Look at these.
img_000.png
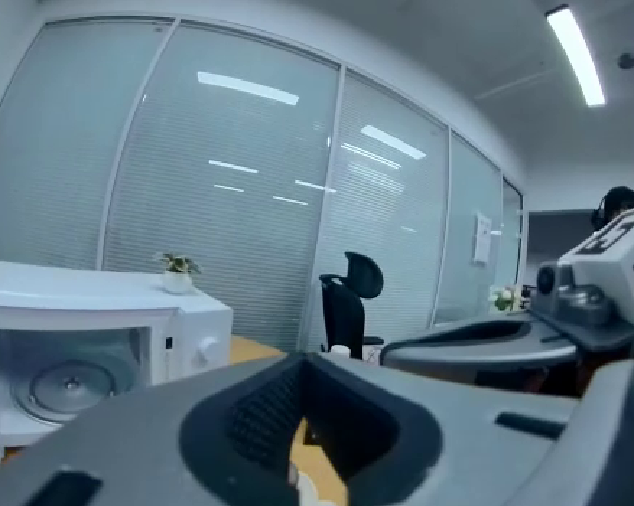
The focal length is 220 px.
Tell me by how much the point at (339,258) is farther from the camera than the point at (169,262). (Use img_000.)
89.5 cm.
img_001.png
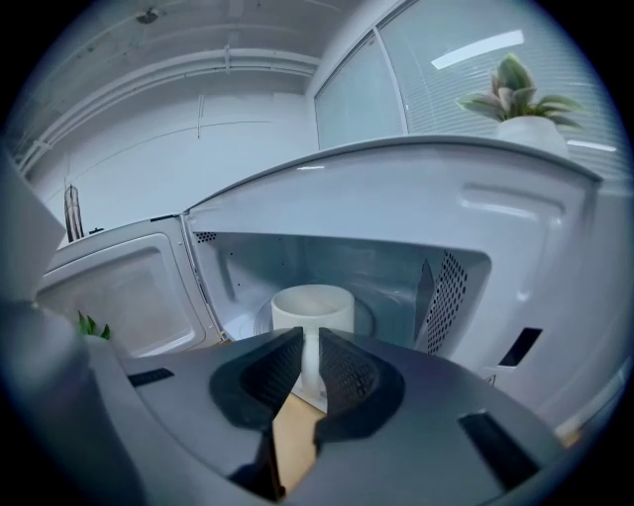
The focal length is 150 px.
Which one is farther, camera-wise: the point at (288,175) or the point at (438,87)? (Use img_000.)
The point at (438,87).
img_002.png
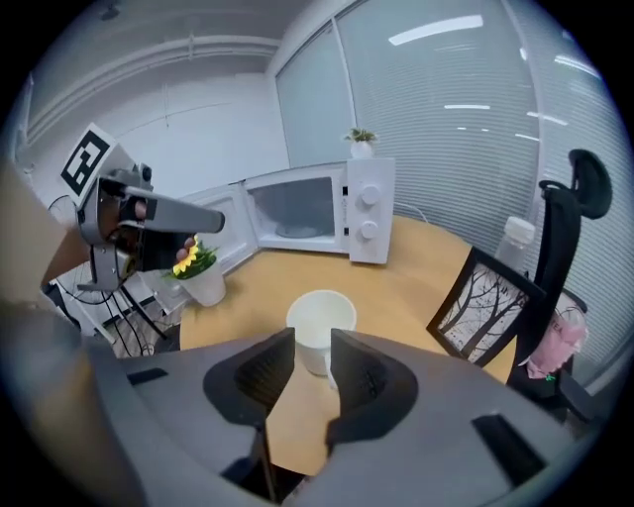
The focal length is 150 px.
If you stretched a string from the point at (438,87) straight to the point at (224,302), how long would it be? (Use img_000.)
259.5 cm.
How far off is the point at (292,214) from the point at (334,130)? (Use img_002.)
94.0 cm.
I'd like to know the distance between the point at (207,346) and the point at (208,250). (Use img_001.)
18.1 cm.
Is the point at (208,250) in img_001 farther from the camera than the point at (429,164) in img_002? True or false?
False.
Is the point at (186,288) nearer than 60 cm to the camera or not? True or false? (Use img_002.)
True.
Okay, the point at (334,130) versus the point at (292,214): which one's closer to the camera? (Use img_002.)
The point at (292,214).
